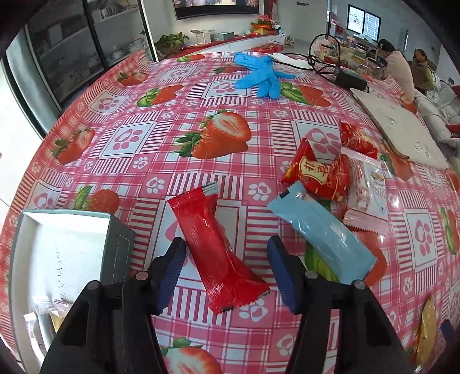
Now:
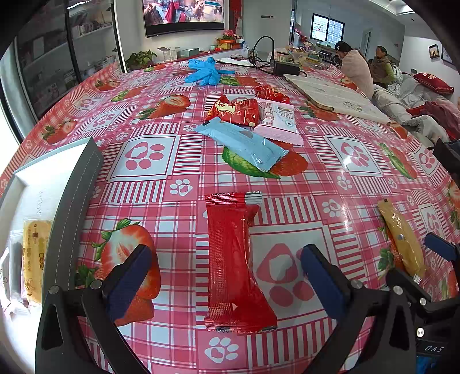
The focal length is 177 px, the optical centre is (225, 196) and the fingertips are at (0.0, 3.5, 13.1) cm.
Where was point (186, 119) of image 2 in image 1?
[250, 170]
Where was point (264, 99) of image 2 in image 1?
[352, 152]
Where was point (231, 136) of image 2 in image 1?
[324, 238]
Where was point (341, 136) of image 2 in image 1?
[416, 209]
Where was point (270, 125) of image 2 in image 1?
[364, 211]
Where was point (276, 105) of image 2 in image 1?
[367, 165]
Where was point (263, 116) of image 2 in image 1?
[357, 193]
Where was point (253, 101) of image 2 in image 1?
[344, 159]
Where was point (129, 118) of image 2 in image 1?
[163, 147]
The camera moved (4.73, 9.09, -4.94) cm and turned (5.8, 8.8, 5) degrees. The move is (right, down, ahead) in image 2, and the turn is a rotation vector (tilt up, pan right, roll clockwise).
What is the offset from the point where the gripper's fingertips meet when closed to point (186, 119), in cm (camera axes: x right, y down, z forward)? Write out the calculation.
Match in image 1: (250, 170)
Lens distortion: too large to triangulate
Estimated depth ≈ 21.0 cm
Right of the camera ≈ -5.1 cm
Down from the camera ≈ -10.0 cm
From the fingertips = (right, down, depth) − fingertips = (-5.1, -10.0, 21.0) − (0.0, 3.5, 13.1) = (-5.1, -13.5, 7.9) cm
Is that point where the fingertips would close? no
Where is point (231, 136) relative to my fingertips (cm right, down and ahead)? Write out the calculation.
Match in image 1: (324, 238)
Lens distortion: significant, but it mostly cancels in the depth
Without the rotation = (324, 238) rotated by (-5.8, -8.8, -5) degrees = (297, 246)
Parallax in y = 246 − 136 = 110 px
Pixels from centre = 246 − 196 = 50 px
Depth = (focal length × move down − pixels from centre × move ahead) ÷ parallax = (177 × 9.09 − 50 × (-4.94)) ÷ 110 = (1608.93 − (-247)) ÷ 110 = 1855.93 ÷ 110 = 16.9 cm
Right of the camera ≈ 0.6 cm
Down from the camera ≈ -5.9 cm
From the fingertips = (right, down, depth) − fingertips = (0.6, -5.9, 16.9) − (0.0, 3.5, 13.1) = (0.6, -9.4, 3.8) cm
Is that point where the fingertips would close? no
